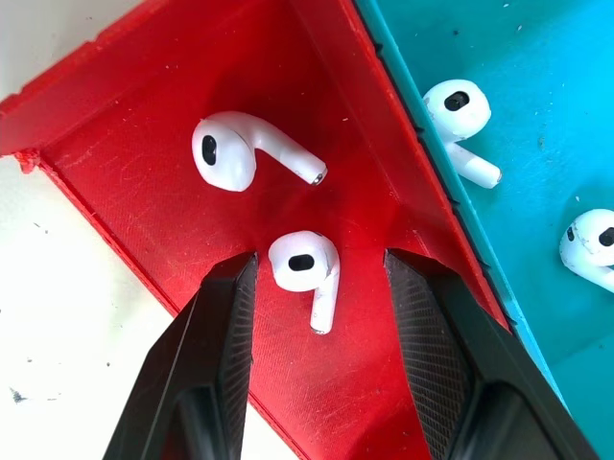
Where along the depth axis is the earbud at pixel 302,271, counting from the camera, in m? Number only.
0.102
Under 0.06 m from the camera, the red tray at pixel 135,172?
No
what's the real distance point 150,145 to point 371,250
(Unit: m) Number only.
0.069
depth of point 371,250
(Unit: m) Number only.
0.115
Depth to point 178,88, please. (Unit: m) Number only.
0.096
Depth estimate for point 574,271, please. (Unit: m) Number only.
0.121
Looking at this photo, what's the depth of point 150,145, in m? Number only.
0.099
